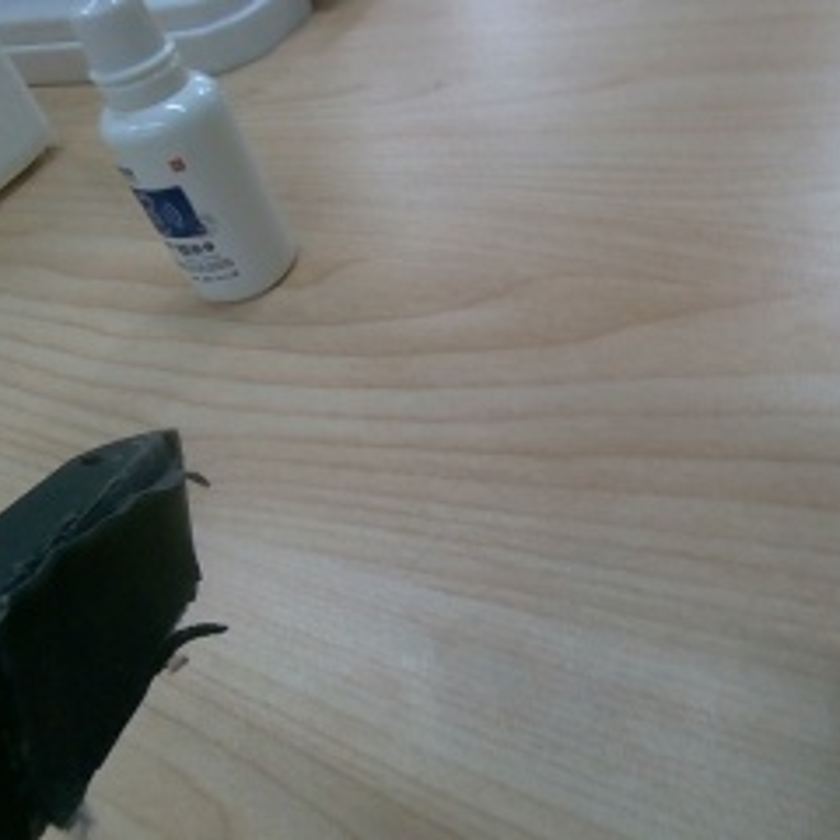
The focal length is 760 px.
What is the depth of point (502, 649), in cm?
12.2
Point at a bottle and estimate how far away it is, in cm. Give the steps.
Position in the image: (169, 131)
Opposite edges: (123, 175), (234, 115)
Span in pixels = √((234 - 123)² + (175 - 115)²) = 126 px
Physical span ≈ 2.9 cm
Depth = focal length × physical span / span in pixels = 760 × 2.9 / 126 = 17.5 cm
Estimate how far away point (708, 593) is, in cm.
12.1
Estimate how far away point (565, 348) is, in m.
0.16
